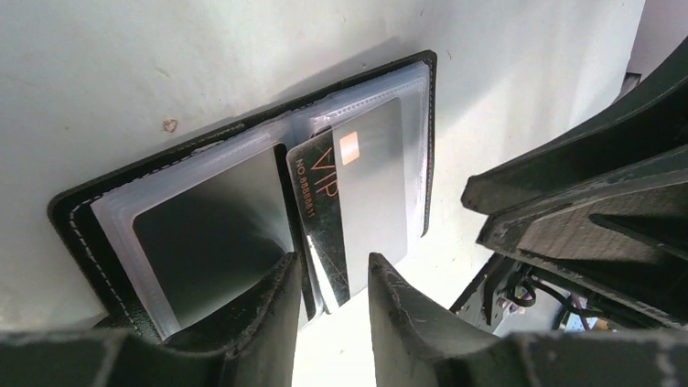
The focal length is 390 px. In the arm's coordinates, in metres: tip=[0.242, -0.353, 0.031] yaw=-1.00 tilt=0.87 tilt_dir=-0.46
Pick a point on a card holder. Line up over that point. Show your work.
Card holder: pixel (74, 220)
Spot straight below the gripper: (316, 251)
Error right in the image ~ -0.073 m
Error up in the image ~ 0.038 m
Image right, in the arm's axes = (cos(yaw), sin(yaw)) = (cos(-1.00), sin(-1.00)) = (0.540, -0.841)
Image up, in the arm's axes = (-sin(yaw), cos(yaw)) = (0.841, 0.540)
Move = error right * image right + error up * image up = -0.073 * (0.540, -0.841) + 0.038 * (0.841, 0.540) = (-0.007, 0.082) m
Target = tip + move = (0.242, -0.353) + (-0.007, 0.082) = (0.235, -0.271) m
Distance to move = sqrt((-0.007)**2 + 0.082**2) = 0.082 m
Lined up before moving (within 0.02 m)? 0.082 >= 0.02, so no
